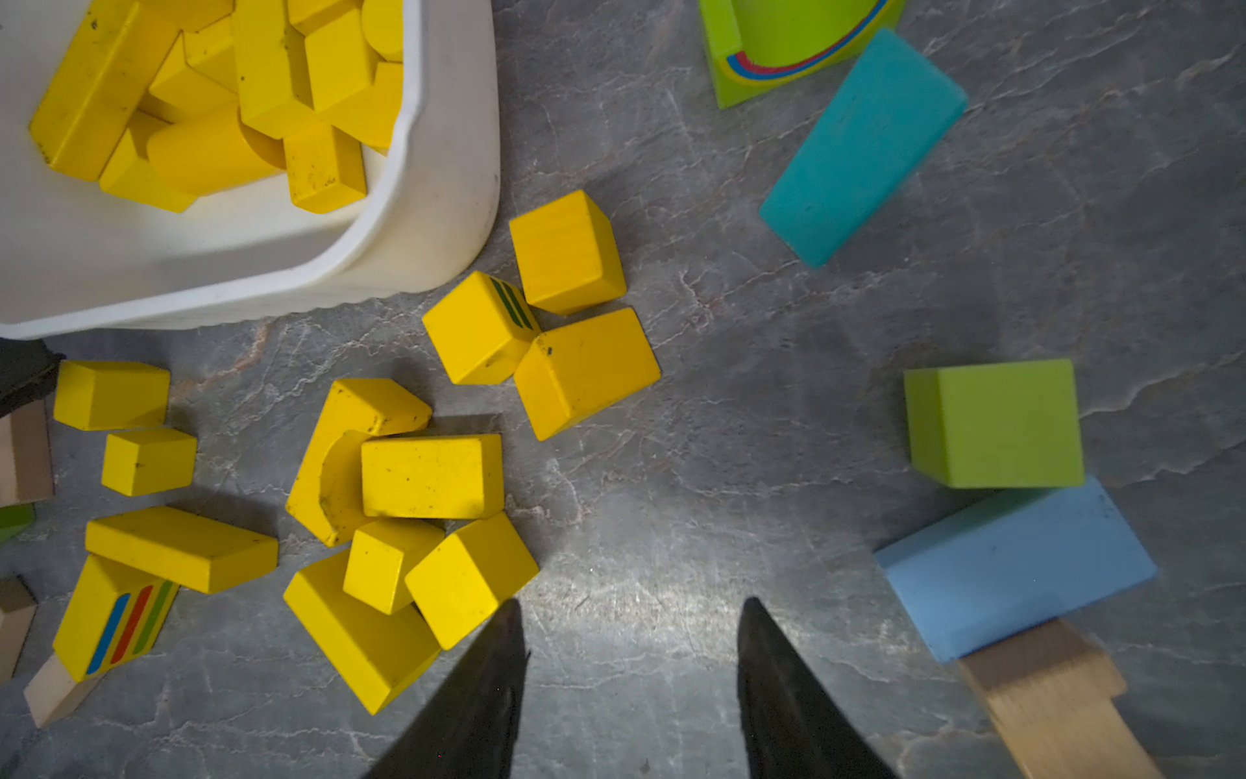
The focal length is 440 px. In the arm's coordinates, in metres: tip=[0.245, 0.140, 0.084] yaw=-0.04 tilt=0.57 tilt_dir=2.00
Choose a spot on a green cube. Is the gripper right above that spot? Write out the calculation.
Green cube: pixel (994, 426)
Going straight down, the gripper lands at: (682, 532)
Offset right in the image ≈ 0.086 m
Offset up in the image ≈ 0.041 m
Image right, in the arm's axes = (cos(yaw), sin(yaw)) = (cos(-0.04), sin(-0.04)) = (0.999, -0.040)
Image up, in the arm's axes = (-sin(yaw), cos(yaw)) = (0.040, 0.999)
Move = offset right × image right + offset up × image up = 0.086 × (0.999, -0.040) + 0.041 × (0.040, 0.999) = (0.088, 0.038) m
New position = tip + move = (0.245, 0.140) + (0.088, 0.038) = (0.333, 0.178) m
Length of the move = √(0.088² + 0.038²) = 0.096 m
Lined up (within 0.02 m)? 0.096 ≥ 0.02, so no
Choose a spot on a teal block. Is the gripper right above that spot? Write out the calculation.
Teal block: pixel (864, 144)
Going straight down, the gripper lands at: (682, 532)
Offset right in the image ≈ 0.057 m
Offset up in the image ≈ 0.115 m
Image right, in the arm's axes = (cos(yaw), sin(yaw)) = (cos(-0.04), sin(-0.04)) = (0.999, -0.040)
Image up, in the arm's axes = (-sin(yaw), cos(yaw)) = (0.040, 0.999)
Move = offset right × image right + offset up × image up = 0.057 × (0.999, -0.040) + 0.115 × (0.040, 0.999) = (0.062, 0.113) m
New position = tip + move = (0.245, 0.140) + (0.062, 0.113) = (0.307, 0.253) m
Length of the move = √(0.062² + 0.113²) = 0.129 m
Lined up (within 0.02 m)? 0.129 ≥ 0.02, so no
